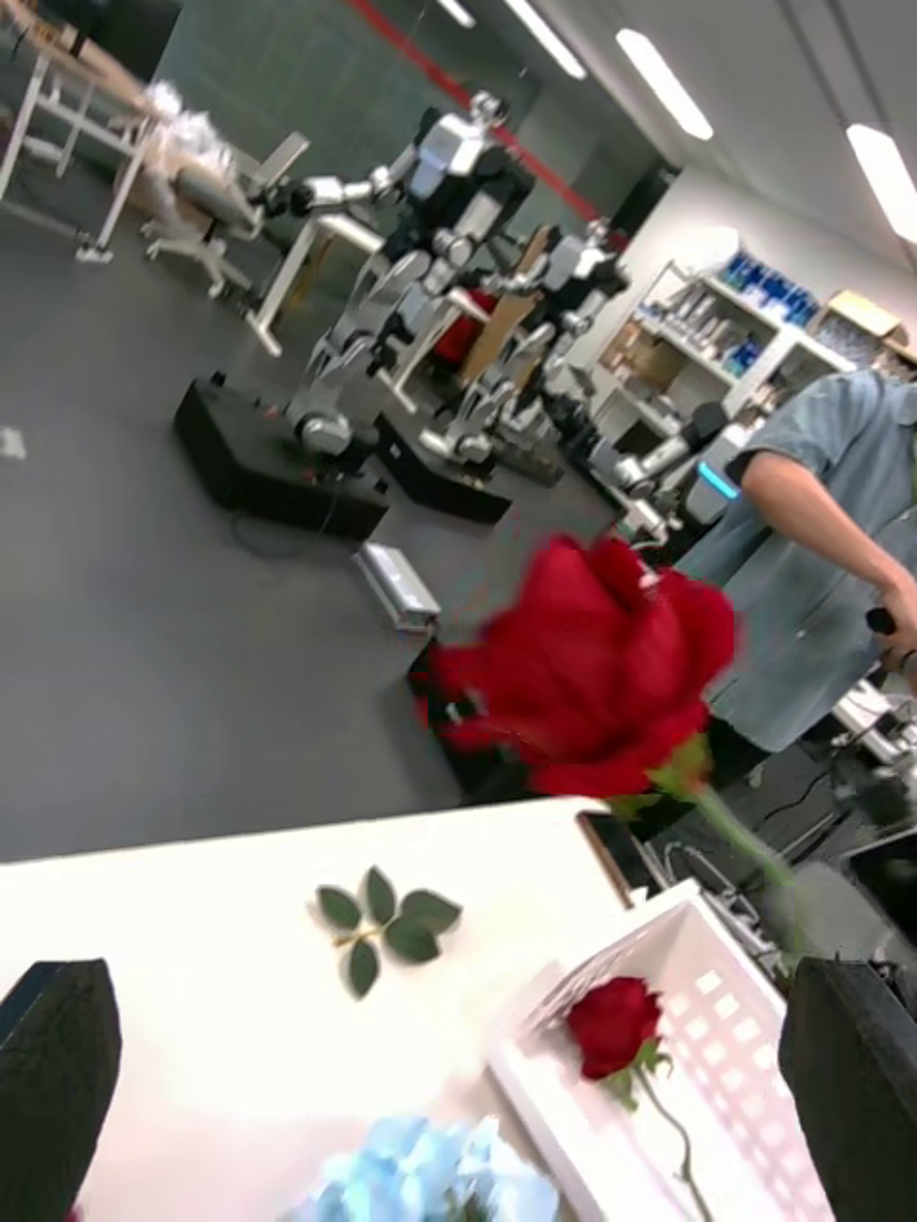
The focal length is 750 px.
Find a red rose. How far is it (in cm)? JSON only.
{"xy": [610, 1028], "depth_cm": 60.6}
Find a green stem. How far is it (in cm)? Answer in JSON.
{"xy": [644, 1079], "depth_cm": 65.0}
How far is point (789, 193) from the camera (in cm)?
529.5
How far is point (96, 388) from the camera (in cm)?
268.7
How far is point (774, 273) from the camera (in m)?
5.305
